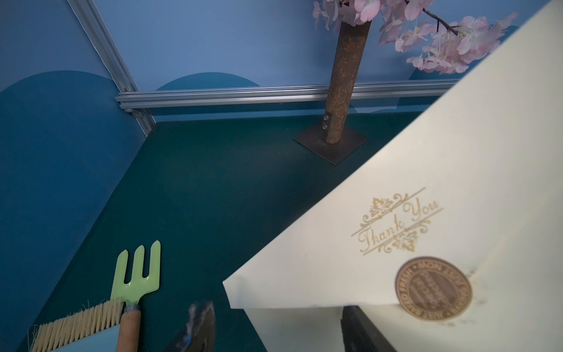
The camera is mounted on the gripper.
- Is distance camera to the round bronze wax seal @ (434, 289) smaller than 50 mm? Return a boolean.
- False
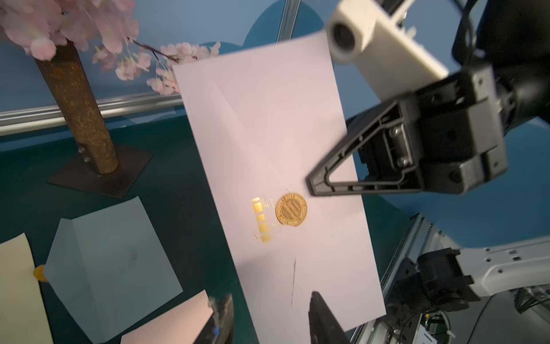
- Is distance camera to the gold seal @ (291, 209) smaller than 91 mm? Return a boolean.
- False
